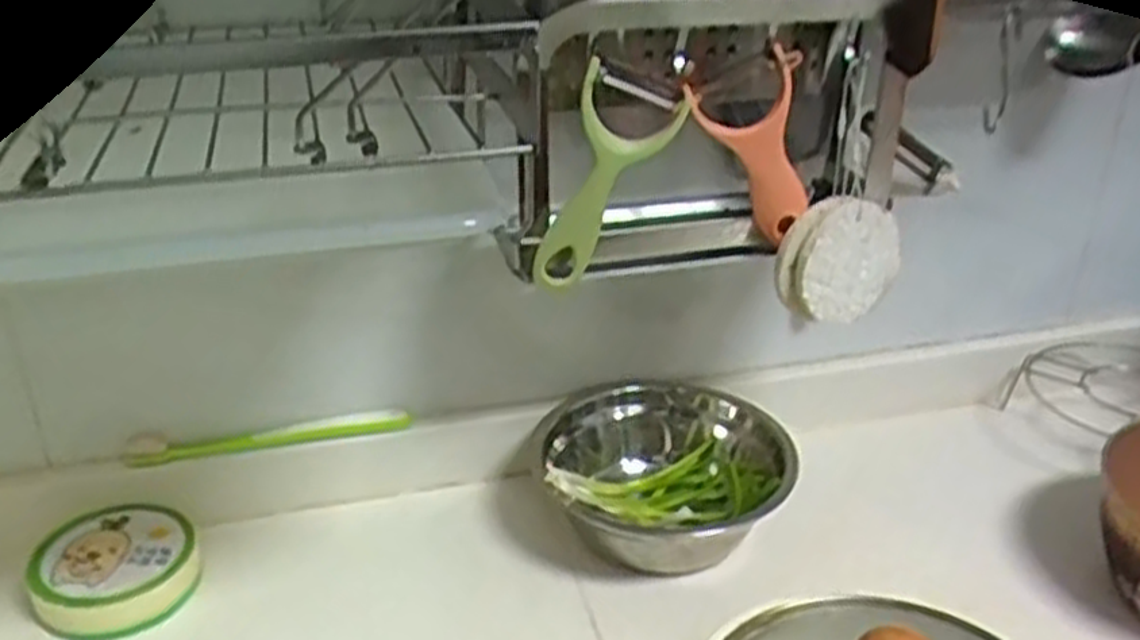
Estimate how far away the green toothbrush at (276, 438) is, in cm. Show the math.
Edge pixels: (121, 455), (407, 414)
True span across the line of sight ≈ 20.0 cm
Span in pixels = √((407 − 121)² + (455 − 414)²) = 289 px
Focal length ≈ 1000 px
Distance = focal length × true span ÷ span in pixels = 1000 × 20.0 ÷ 289 = 69.2 cm
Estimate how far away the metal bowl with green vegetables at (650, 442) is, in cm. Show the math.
Edge pixels: (530, 469), (799, 469)
True span across the line of sight ≈ 18.3 cm
Span in pixels = 799 − 530 = 269 px
Distance = focal length × true span ÷ span in pixels = 1000 × 18.3 ÷ 269 = 68.0 cm
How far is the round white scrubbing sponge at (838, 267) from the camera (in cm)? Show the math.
Edge pixels: (838, 195), (838, 322)
True span across the line of sight ≈ 7.7 cm
Span in pixels = 322 − 195 = 127 px
Distance = focal length × true span ÷ span in pixels = 1000 × 7.7 ÷ 127 = 60.6 cm
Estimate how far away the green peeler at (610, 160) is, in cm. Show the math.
Edge pixels: (600, 60), (537, 283)
True span across the line of sight ≈ 12.8 cm
Span in pixels = √((600 − 537)² + (283 − 60)²) = 232 px
Distance = focal length × true span ÷ span in pixels = 1000 × 12.8 ÷ 232 = 55.2 cm
